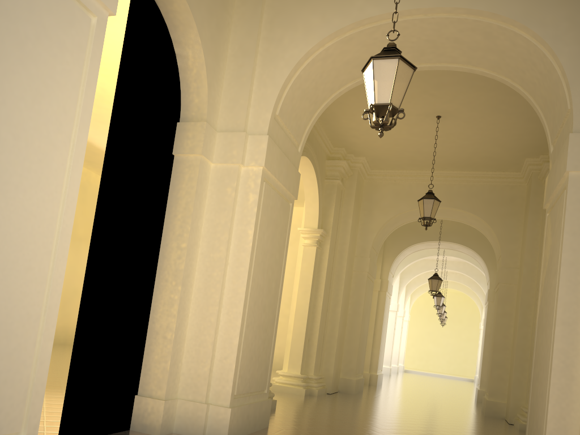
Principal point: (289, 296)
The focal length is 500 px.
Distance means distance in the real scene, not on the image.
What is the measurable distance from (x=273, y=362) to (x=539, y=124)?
1271 centimetres

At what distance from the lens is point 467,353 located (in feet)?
126

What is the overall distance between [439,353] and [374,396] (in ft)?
86.1

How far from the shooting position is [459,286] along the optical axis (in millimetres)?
33998

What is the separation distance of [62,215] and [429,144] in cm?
1076

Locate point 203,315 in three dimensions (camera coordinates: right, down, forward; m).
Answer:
(-1.12, 0.24, 6.45)

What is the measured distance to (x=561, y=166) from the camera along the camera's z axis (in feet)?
18.7

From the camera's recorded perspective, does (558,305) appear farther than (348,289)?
No

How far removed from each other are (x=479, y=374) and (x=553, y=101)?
13.8m

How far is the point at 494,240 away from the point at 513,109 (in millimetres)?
4713

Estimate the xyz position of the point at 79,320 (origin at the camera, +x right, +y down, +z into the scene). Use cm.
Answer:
(-224, 25, 527)

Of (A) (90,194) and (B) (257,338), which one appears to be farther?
(A) (90,194)

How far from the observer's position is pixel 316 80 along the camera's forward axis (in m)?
7.13

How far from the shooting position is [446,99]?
1012 centimetres

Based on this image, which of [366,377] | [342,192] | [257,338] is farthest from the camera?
[366,377]

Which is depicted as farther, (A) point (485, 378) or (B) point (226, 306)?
(A) point (485, 378)

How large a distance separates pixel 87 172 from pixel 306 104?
14.2 m

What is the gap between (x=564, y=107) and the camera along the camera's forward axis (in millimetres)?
5798

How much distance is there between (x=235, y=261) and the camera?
6.50 metres

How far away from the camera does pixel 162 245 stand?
641 centimetres

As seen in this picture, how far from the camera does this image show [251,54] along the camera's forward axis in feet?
21.9

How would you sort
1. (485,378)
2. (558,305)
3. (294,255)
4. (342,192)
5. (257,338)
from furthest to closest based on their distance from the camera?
(294,255)
(485,378)
(342,192)
(257,338)
(558,305)

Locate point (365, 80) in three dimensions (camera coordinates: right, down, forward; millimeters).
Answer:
(694, -2001, 4585)
